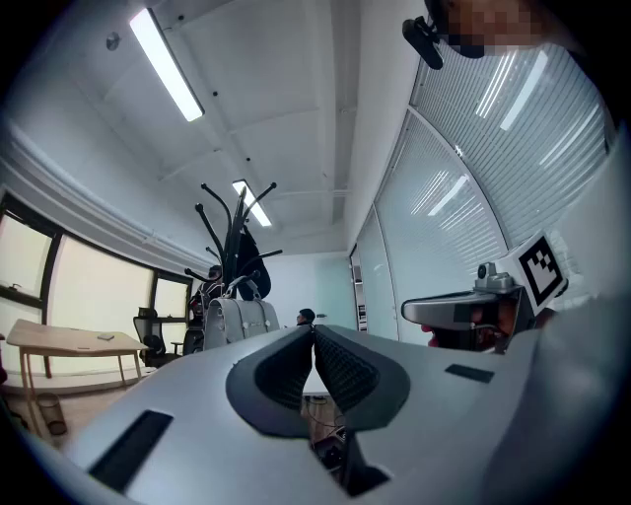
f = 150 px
What's the distance to the bag at (241, 322) from the camera position in cm?
Answer:
31 cm.
In this picture, how far from the camera is the spot at pixel (277, 224) in cm?
Answer:
355 cm.
What's the depth to the spot at pixel (362, 260) in cm?
Answer:
241 cm.
